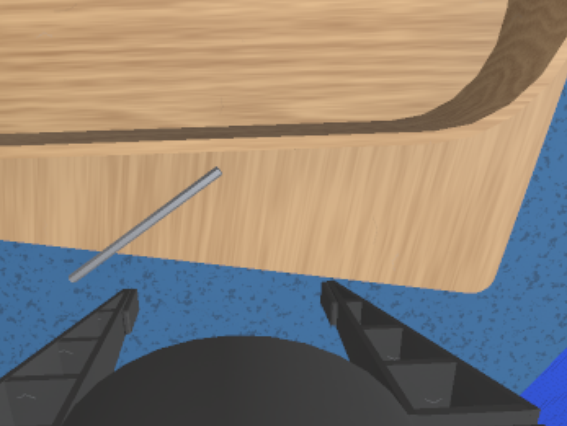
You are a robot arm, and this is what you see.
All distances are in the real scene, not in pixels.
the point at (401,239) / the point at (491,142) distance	0.052 m.
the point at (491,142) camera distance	0.182 m.
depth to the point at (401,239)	0.191 m.
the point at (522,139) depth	0.183 m.
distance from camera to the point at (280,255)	0.186 m.
